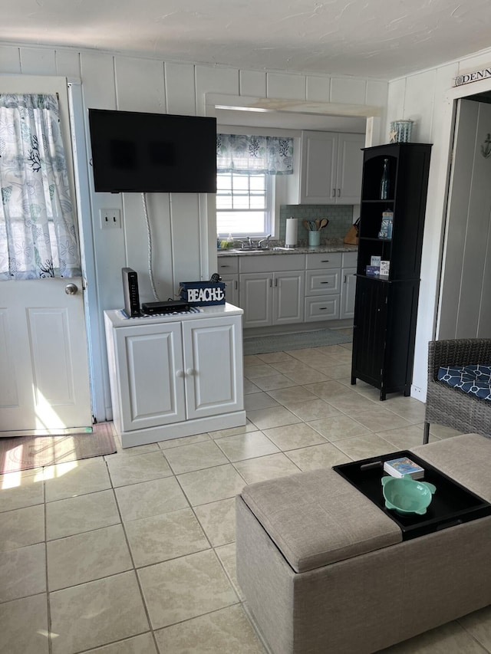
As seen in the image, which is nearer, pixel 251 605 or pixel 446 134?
pixel 251 605

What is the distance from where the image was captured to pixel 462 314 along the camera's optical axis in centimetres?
357

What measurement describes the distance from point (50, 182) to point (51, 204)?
0.41 ft

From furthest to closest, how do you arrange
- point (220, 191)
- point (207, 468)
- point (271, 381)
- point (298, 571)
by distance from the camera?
point (220, 191) > point (271, 381) > point (207, 468) > point (298, 571)

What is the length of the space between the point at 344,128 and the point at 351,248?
4.17 ft

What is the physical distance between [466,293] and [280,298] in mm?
2198

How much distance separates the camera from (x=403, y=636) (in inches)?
63.1

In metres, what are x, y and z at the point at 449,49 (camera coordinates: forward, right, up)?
(2.97, 1.20, 1.64)

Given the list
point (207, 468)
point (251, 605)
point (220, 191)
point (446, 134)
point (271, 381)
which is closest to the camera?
point (251, 605)

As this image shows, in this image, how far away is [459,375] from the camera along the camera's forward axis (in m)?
2.73

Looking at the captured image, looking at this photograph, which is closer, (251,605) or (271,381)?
(251,605)

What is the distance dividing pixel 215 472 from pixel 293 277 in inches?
121

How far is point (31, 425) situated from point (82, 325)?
713 mm

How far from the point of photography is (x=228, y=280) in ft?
16.8

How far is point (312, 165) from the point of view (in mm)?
5484

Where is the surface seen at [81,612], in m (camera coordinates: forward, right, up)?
(1.80, -0.58, -1.02)

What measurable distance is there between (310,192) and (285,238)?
62 cm

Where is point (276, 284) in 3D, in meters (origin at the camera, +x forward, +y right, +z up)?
(5.34, 0.33, 0.45)

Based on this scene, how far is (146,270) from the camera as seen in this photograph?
333cm

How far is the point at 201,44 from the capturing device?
9.43 feet

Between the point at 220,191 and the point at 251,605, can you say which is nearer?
the point at 251,605

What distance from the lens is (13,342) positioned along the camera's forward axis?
9.89 ft

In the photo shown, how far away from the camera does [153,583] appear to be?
1.94 metres
